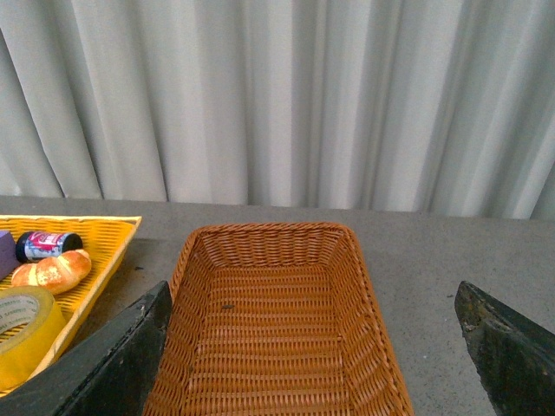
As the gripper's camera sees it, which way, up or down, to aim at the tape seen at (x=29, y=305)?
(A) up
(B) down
(B)
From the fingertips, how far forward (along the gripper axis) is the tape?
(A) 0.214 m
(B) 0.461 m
(A)
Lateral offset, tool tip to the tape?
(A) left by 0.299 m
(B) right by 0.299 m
(A)
